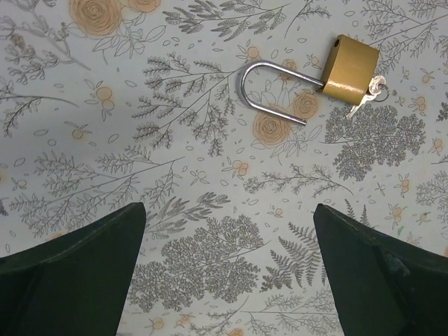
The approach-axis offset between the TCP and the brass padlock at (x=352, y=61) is 181 millimeters.
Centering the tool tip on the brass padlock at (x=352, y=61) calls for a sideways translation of 115 millimeters to the right.
